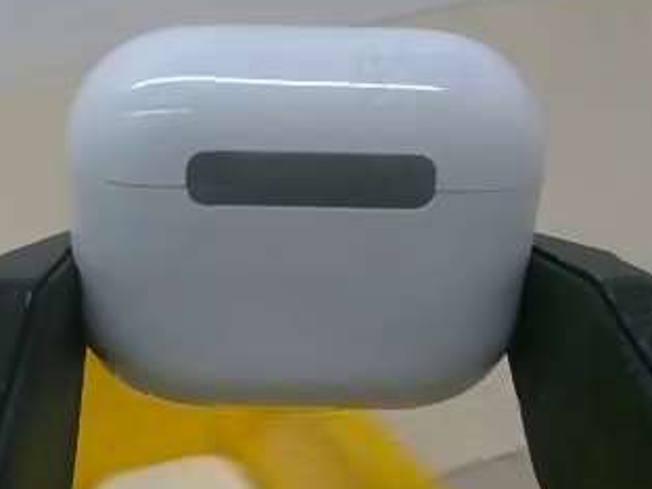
(1) The spot at pixel (569, 471) — depth, in millimeters?
Solution: 83 mm
(2) Between the white case located at (304, 214) and the spot at pixel (638, 274), what's the distance, in millimeters?
Solution: 32 mm
(3) Tell me the distance from the viewpoint to the spot at pixel (452, 337). In millimeters, please.
Solution: 90 mm
(4) From the camera, how far is the white case located at (304, 214), in millimeters?
Solution: 82 mm
